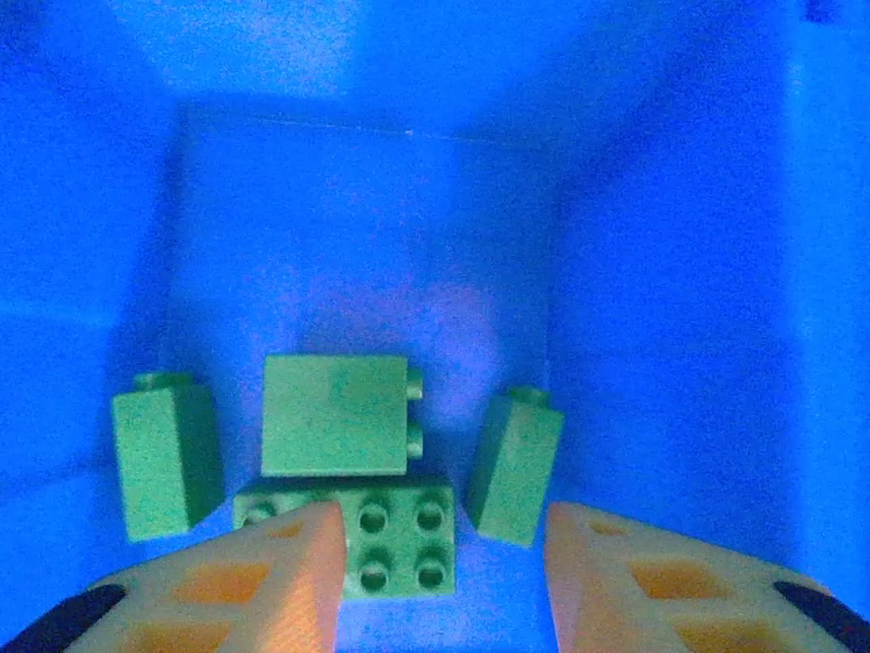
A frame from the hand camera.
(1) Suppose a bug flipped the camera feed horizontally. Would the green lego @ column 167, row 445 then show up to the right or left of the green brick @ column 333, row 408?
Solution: right
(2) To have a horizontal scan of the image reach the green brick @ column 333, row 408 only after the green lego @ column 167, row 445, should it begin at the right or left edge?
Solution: left
